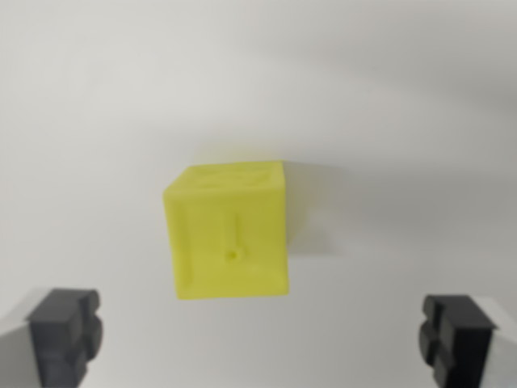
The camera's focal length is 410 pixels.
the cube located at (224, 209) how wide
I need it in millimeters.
Looks like 53 millimeters.
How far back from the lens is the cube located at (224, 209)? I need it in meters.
Maybe 0.185 meters.
